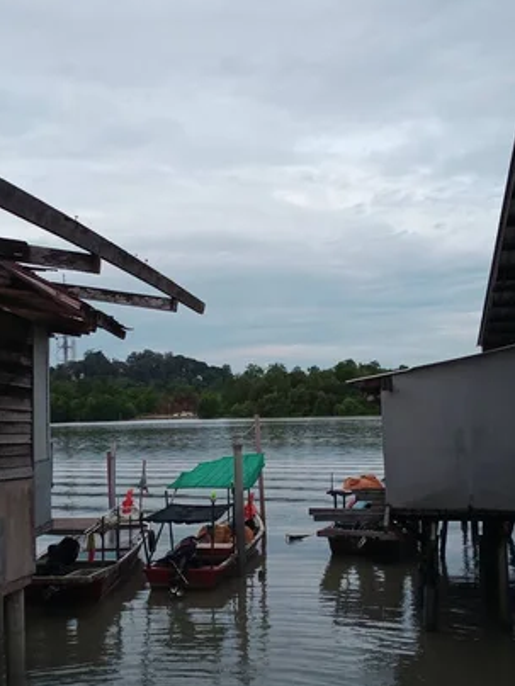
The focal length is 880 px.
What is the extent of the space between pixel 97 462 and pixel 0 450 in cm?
4683

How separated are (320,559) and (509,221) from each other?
12806 mm

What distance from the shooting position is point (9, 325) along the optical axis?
896 centimetres

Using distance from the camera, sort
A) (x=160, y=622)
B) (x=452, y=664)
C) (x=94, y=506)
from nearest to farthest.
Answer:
(x=452, y=664)
(x=160, y=622)
(x=94, y=506)

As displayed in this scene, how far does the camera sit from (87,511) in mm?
32490

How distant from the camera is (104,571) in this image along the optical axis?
55.5 ft

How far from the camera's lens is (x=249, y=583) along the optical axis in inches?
761

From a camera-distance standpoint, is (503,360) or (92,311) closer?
(92,311)

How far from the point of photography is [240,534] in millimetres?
19865

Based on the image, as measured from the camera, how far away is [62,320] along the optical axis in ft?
29.0

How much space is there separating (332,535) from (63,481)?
24.8 metres

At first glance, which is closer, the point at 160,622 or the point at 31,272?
the point at 31,272

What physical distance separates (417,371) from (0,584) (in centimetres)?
730

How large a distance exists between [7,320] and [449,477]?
7.39 m

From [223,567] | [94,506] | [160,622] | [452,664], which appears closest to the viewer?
[452,664]

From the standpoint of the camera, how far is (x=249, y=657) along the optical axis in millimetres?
12988

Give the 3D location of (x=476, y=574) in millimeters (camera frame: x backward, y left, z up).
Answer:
(-19331, -4866, -5154)

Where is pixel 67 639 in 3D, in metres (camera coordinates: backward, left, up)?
(-14.47, 3.19, -4.98)

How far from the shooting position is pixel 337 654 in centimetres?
1295

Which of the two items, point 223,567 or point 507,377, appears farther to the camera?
point 223,567

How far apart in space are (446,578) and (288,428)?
5525 cm

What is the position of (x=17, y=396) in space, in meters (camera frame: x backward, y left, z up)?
(-9.28, 2.55, -0.57)

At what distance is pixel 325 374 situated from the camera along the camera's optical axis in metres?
78.0
